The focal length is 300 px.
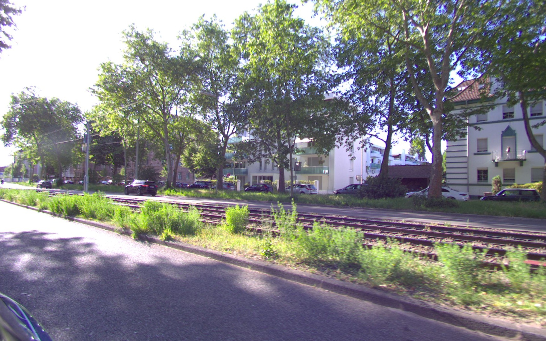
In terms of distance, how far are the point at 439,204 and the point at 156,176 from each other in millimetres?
41647

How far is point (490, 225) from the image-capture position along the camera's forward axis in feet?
33.2

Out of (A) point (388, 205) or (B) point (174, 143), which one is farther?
(B) point (174, 143)

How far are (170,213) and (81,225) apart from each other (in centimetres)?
333

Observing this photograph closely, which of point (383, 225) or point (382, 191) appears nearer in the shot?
point (383, 225)

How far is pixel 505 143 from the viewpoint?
106ft

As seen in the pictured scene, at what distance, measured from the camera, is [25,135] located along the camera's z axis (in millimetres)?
53843

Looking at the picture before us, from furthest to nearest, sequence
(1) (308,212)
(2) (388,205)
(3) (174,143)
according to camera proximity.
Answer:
(3) (174,143)
(2) (388,205)
(1) (308,212)

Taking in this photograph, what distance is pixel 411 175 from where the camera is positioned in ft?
123

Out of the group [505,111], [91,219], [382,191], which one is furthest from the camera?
[505,111]

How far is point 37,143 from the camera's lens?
6442cm

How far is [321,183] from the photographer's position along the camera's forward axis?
4607 centimetres

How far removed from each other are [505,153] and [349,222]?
98.6 ft

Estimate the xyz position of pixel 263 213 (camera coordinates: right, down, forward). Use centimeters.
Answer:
(-48, 205, 1461)

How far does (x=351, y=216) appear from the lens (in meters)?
12.8

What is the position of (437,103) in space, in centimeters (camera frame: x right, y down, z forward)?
(1176, -470, 2179)

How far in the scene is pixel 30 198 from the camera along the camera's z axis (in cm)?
1520

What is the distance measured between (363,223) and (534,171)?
3011 cm

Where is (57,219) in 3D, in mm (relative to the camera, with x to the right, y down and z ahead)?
(-7712, 1707, 10481)

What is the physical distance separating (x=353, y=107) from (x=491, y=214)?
1626 cm

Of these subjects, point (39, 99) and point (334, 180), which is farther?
point (39, 99)

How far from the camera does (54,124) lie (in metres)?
57.6

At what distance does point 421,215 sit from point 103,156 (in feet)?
175
